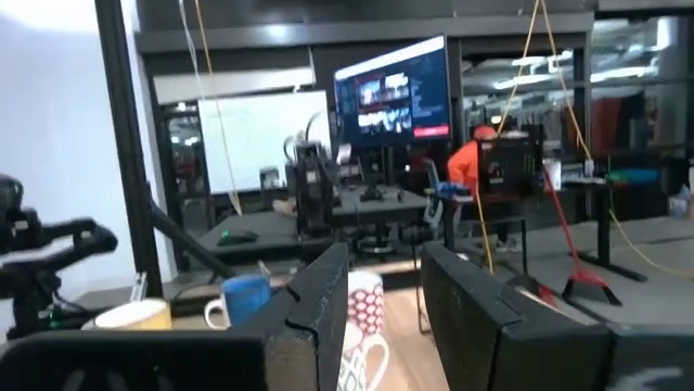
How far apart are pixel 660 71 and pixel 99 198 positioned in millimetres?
5597

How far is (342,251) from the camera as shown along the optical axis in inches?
3.86

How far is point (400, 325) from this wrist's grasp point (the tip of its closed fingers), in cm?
57.5

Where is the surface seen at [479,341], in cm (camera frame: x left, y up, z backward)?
(-2.4, -2.8, -6.8)

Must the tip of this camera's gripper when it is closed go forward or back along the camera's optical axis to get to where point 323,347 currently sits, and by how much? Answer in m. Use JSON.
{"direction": "back", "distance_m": 0.045}

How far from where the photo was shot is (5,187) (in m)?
0.753

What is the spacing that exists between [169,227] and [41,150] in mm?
2498

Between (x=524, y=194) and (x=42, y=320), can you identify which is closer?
(x=42, y=320)

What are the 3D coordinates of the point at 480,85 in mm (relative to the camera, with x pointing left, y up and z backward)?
(-1293, 1137, -3575)

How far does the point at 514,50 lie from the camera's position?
3.527 m

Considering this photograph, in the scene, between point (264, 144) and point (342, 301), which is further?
point (264, 144)

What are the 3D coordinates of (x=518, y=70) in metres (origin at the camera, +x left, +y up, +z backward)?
(-1.689, 1.299, -3.586)

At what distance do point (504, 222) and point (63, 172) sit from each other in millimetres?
3410

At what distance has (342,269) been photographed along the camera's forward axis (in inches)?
3.34

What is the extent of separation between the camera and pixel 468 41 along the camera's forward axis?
11.265ft

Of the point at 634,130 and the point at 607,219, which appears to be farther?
the point at 634,130

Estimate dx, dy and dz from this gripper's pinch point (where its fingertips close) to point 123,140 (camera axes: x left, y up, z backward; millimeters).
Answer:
(455, 127, -564)

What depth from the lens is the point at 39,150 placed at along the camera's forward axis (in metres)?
2.420

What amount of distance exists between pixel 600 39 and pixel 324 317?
478.4cm

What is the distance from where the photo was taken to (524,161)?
2360 mm

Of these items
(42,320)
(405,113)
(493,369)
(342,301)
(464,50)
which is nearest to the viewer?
(493,369)

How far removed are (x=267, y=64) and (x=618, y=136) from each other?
12.432 feet

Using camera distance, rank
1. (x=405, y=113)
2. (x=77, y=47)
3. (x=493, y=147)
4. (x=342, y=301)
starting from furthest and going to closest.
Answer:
1. (x=77, y=47)
2. (x=493, y=147)
3. (x=405, y=113)
4. (x=342, y=301)

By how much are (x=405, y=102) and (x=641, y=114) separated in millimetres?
4022

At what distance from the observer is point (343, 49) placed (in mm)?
3190

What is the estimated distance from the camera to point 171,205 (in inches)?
132.53

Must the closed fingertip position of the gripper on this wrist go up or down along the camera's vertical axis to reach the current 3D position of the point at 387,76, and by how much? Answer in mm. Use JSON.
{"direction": "up", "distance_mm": 455}
